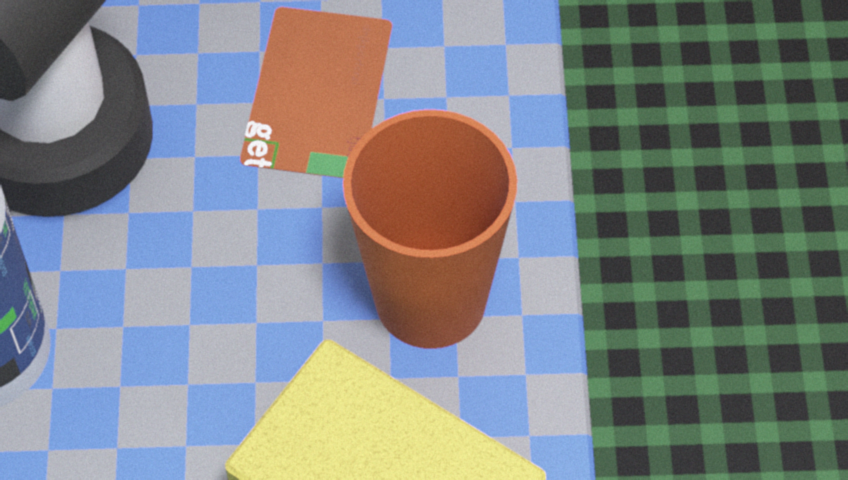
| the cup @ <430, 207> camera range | 85.7 centimeters. |
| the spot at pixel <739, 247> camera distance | 163.0 centimeters. |
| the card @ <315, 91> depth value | 92.8 centimeters. |
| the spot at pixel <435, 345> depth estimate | 86.1 centimeters. |
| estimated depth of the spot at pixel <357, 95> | 92.7 centimeters. |
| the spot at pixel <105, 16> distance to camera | 95.1 centimeters. |
